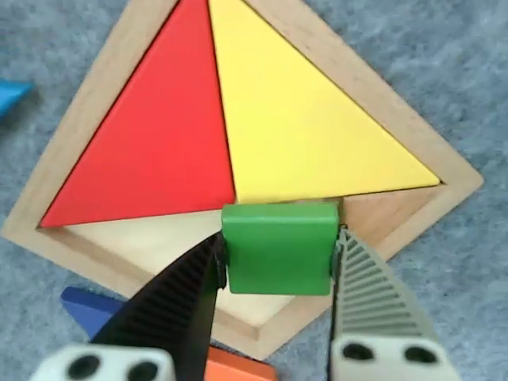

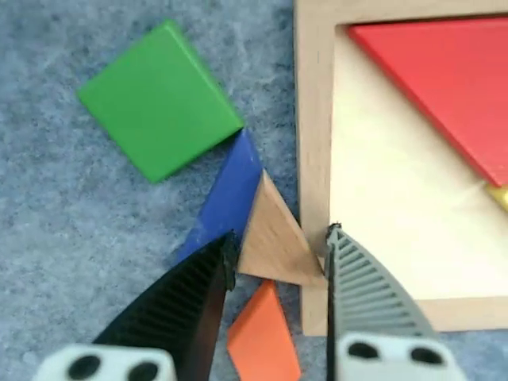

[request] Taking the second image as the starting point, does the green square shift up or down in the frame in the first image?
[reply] down
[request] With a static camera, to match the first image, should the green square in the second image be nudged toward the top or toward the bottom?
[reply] toward the bottom
